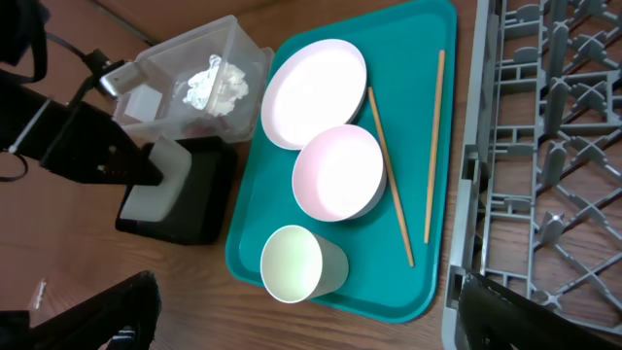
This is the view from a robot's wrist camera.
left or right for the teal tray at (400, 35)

right

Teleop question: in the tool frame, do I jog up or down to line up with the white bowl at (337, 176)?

down

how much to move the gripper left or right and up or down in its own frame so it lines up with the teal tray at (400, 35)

12.9 cm to the right, 6.5 cm up

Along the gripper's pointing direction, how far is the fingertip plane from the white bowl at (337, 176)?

roughly 29.8 cm

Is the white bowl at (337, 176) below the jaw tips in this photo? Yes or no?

no

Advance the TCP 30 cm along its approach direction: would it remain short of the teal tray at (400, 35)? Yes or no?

yes

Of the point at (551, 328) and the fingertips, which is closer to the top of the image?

the fingertips

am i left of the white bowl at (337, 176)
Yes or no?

yes

